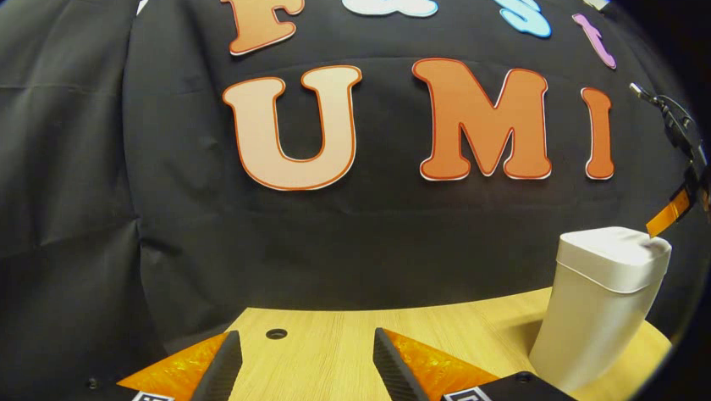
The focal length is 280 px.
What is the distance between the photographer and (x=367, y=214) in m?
0.590

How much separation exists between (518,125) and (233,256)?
0.787 m

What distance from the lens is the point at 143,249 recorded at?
46.8 centimetres

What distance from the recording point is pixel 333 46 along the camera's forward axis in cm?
52.9

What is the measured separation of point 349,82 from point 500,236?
1.744 ft

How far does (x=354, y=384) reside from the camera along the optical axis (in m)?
0.366

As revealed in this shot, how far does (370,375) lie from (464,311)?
330 mm

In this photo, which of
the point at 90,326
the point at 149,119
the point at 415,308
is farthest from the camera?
the point at 415,308

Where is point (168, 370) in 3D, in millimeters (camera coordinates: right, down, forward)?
(-76, 82, 73)

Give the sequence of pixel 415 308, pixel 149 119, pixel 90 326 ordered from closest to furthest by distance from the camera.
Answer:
pixel 90 326 < pixel 149 119 < pixel 415 308

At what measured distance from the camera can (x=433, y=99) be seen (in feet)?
1.770

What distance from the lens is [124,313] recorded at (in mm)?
378

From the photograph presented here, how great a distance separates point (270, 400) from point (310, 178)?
1.641ft

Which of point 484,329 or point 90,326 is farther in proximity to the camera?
point 484,329

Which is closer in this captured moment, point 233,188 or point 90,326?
point 90,326

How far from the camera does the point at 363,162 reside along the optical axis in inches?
22.49

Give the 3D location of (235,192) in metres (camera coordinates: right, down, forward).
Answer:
(-0.279, -0.023, 0.592)

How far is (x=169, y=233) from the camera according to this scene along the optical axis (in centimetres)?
51.3

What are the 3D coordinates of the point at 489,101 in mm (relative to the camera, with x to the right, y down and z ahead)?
(318, -257, 534)

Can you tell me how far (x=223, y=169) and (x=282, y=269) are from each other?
315 millimetres

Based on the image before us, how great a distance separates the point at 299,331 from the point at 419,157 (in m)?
0.517

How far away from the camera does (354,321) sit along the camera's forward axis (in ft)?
1.957
